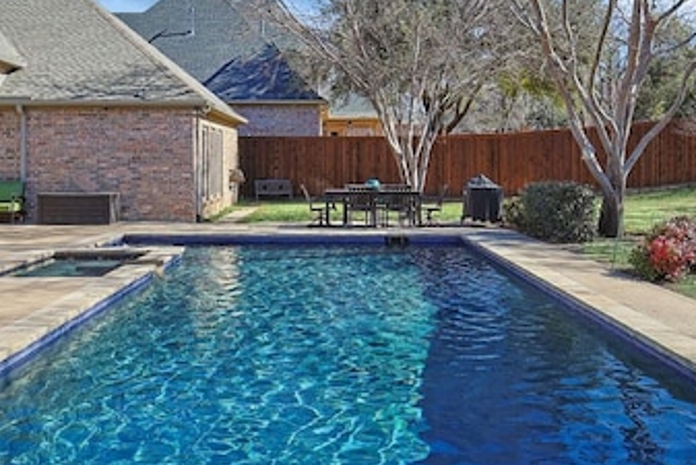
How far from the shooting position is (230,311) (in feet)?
31.8

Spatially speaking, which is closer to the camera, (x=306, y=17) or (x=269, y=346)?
(x=269, y=346)

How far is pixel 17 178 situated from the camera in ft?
59.4

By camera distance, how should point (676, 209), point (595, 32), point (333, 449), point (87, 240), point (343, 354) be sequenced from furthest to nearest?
point (595, 32), point (676, 209), point (87, 240), point (343, 354), point (333, 449)

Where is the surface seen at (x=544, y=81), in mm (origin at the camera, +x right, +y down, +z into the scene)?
(6240, -4807, 28022)

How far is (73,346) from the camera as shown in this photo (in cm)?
768

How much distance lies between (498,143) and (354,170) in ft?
14.4

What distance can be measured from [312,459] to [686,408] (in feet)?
8.64

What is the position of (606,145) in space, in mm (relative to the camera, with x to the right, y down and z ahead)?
(4371, -1480, 15037)

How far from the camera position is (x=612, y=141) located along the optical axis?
50.5 feet

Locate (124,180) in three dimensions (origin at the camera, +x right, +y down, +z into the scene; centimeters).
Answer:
(-463, -108, 1825)

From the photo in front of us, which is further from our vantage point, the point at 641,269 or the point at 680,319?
the point at 641,269

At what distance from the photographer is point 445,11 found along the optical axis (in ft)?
82.6

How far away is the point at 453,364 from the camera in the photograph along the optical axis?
744cm

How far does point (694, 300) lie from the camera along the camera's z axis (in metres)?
9.37

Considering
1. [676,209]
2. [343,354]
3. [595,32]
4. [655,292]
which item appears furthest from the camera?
[595,32]

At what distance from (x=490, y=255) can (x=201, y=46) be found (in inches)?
796

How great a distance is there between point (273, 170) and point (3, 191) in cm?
1054

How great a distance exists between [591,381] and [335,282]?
5276mm

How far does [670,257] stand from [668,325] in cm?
284

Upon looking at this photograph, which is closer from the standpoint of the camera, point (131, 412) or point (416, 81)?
point (131, 412)

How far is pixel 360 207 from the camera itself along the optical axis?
1810cm

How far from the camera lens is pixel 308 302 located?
10233 millimetres
